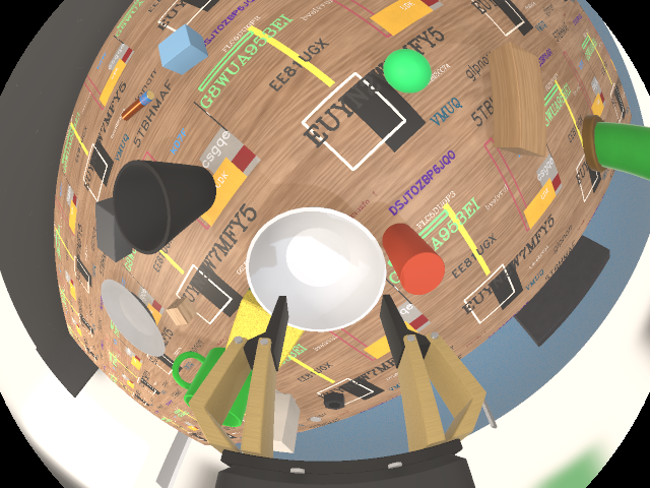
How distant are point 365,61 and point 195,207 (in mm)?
194

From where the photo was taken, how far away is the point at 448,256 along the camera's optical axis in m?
0.210

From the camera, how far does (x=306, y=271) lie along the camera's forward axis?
0.722 feet

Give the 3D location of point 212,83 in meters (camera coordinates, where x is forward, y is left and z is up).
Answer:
(0.158, 0.110, 0.157)

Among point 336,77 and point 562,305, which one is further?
point 562,305

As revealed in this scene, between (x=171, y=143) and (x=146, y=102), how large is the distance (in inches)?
2.61

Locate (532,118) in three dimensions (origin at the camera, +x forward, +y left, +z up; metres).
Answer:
(0.113, -0.186, 0.113)

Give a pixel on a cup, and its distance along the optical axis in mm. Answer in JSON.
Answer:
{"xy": [148, 201], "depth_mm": 158}

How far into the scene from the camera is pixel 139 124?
17.1 cm

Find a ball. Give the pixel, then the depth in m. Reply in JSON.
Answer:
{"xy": [407, 70], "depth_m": 0.120}

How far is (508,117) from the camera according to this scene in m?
0.131

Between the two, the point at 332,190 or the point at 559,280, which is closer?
the point at 332,190

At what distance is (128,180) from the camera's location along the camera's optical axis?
0.124 m

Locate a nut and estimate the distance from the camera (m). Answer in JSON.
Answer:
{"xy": [334, 398], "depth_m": 0.293}

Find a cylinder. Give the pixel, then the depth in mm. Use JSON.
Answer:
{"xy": [412, 259], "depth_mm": 138}

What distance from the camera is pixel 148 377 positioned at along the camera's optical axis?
37.2 centimetres

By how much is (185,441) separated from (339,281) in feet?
8.573

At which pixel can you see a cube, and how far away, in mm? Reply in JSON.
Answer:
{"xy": [181, 311], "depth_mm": 230}

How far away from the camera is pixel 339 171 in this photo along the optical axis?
187 millimetres

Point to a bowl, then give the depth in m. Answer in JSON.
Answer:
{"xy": [316, 267], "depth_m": 0.218}

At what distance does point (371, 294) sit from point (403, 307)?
0.071 meters

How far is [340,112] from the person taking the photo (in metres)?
0.168

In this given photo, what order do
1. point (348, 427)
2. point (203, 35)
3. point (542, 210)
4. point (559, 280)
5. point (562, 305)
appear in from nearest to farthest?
1. point (203, 35)
2. point (542, 210)
3. point (562, 305)
4. point (559, 280)
5. point (348, 427)
